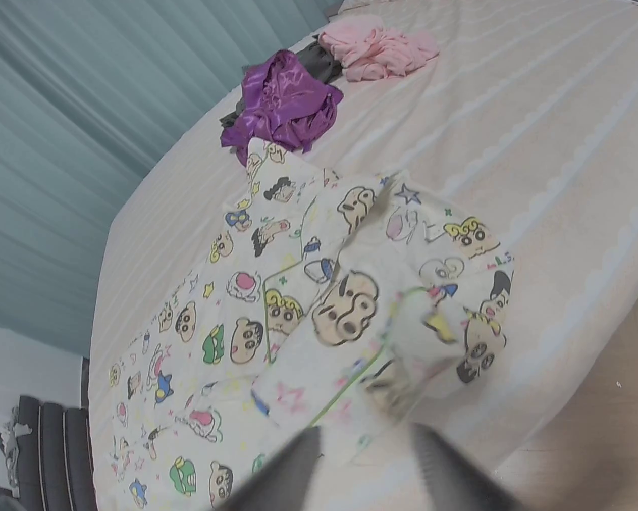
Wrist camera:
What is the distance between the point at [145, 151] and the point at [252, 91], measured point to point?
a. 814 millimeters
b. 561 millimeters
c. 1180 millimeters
c
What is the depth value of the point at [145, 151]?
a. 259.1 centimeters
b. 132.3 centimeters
b
